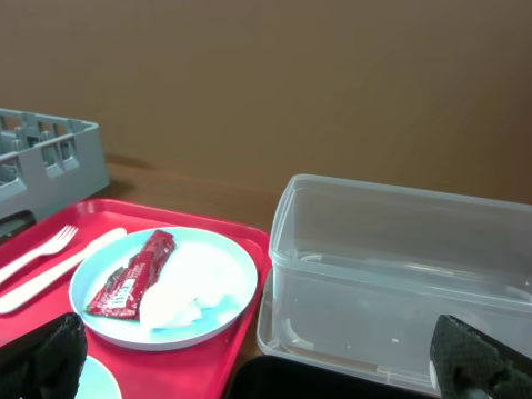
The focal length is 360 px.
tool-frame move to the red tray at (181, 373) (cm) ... left 6.2, down 17.5 and forward 13.0
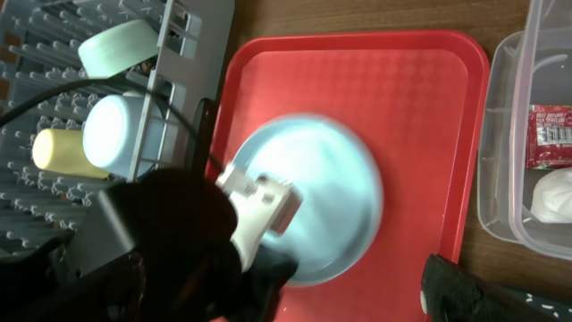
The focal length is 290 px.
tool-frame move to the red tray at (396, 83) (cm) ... right 12.0, up 1.7 and forward 24.5
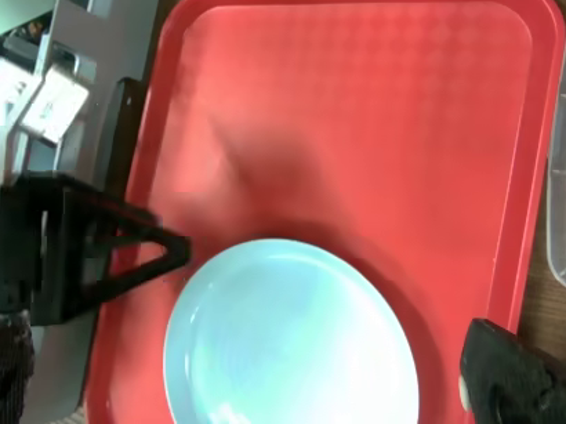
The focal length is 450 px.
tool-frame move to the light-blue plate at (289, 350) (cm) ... right 2.9, down 17.7 and forward 16.7
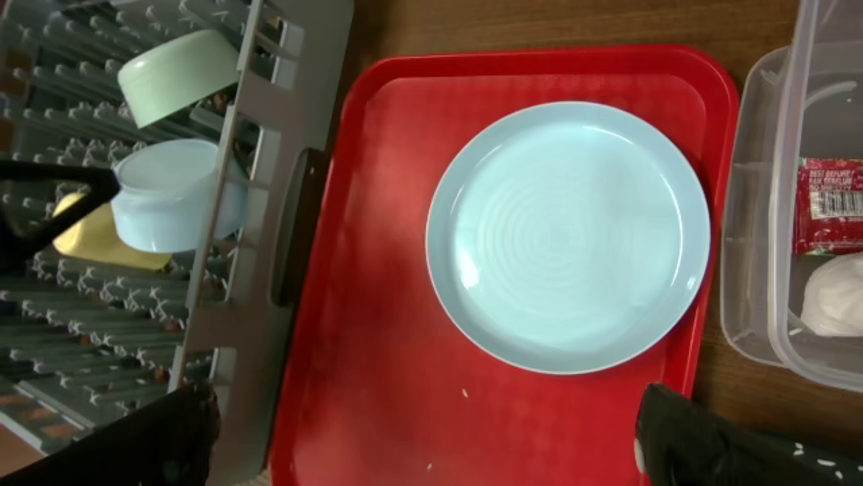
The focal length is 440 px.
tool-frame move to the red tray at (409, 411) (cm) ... left 1.6, down 19.1 and forward 18.4
